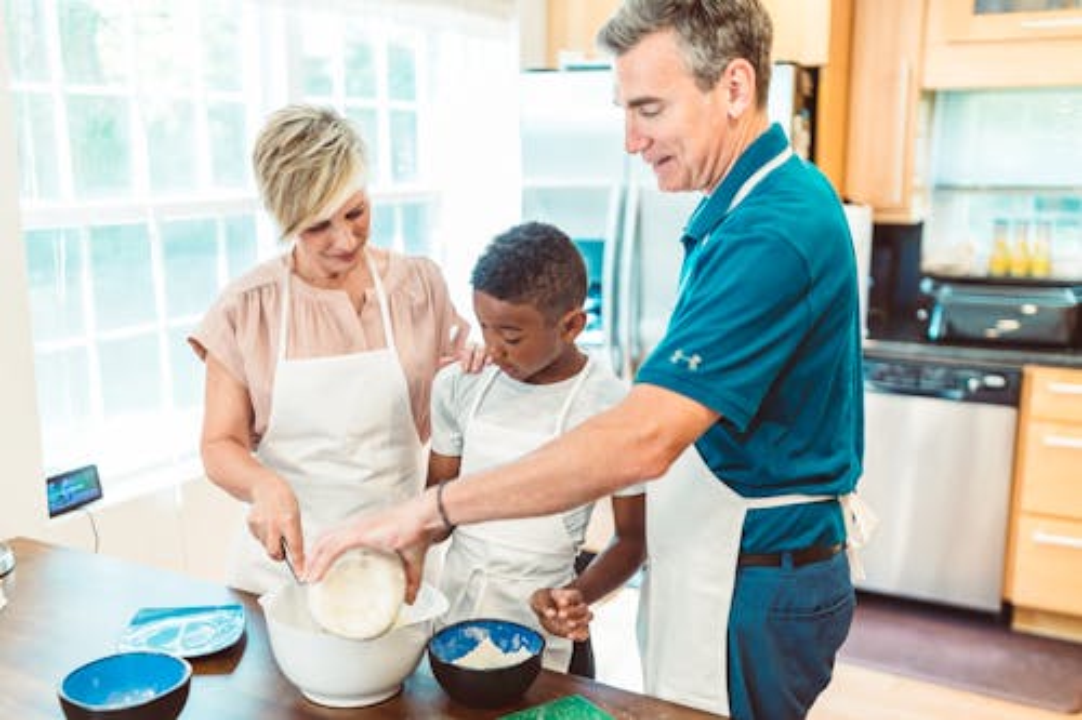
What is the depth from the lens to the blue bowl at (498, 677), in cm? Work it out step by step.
Edge pixels: (428, 660), (542, 660)
Physical size across the line of sight: about 13.8 cm
Size in the image = 542 - 428 = 114 px
Focal length: about 1060 px
Depth = focal length * physical size / size in the image = 1060 * 13.8 / 114 = 128.3 cm
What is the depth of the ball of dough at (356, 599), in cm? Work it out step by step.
Edge pixels: (306, 594), (405, 594)
Physical size across the line of sight: about 11.5 cm
Size in the image = 405 - 306 = 99 px
Depth = focal length * physical size / size in the image = 1060 * 11.5 / 99 = 123.1 cm
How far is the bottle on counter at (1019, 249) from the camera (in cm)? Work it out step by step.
Edge pixels: (1022, 221), (1020, 277)
Physical size across the line of sight: about 19.3 cm
Size in the image = sqrt((1022 - 1020)^2 + (277 - 221)^2) = 56 px
Depth = focal length * physical size / size in the image = 1060 * 19.3 / 56 = 365.3 cm
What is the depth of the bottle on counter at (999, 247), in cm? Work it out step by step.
Edge pixels: (1005, 219), (998, 276)
Physical size across the line of sight: about 20.2 cm
Size in the image = sqrt((1005 - 998)^2 + (276 - 219)^2) = 57 px
Depth = focal length * physical size / size in the image = 1060 * 20.2 / 57 = 375.6 cm
